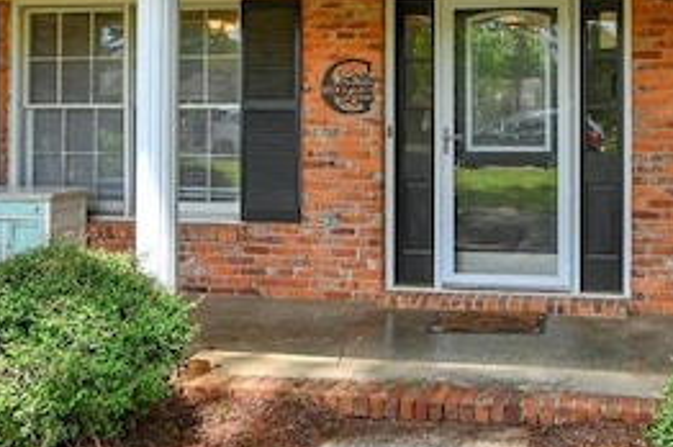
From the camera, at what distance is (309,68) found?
6.29 m

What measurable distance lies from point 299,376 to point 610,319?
79.8 inches

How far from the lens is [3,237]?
6819 mm

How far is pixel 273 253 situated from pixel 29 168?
6.79 feet

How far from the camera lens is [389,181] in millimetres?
6226

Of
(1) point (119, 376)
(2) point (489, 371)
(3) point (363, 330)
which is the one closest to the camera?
(1) point (119, 376)

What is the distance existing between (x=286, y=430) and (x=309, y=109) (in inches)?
105

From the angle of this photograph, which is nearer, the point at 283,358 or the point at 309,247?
the point at 283,358

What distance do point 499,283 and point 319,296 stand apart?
1.25m

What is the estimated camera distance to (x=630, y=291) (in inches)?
224

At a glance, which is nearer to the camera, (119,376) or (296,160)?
(119,376)

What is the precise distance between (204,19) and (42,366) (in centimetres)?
347

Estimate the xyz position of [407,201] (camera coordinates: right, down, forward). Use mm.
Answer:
(499, -154, 6256)

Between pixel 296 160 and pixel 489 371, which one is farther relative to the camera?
pixel 296 160

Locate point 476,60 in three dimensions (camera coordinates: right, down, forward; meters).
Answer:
(0.95, -1.11, 6.01)

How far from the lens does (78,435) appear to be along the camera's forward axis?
160 inches

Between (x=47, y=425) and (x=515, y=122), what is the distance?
3408 millimetres

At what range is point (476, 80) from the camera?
6.02 meters

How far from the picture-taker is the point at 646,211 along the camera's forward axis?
219 inches

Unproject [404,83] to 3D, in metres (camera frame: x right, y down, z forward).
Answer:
(0.47, -0.96, 6.15)

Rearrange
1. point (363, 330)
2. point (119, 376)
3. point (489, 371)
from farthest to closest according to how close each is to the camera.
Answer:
point (363, 330) > point (489, 371) > point (119, 376)

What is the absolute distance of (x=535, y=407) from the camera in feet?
13.5

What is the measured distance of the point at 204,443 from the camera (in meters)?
4.21
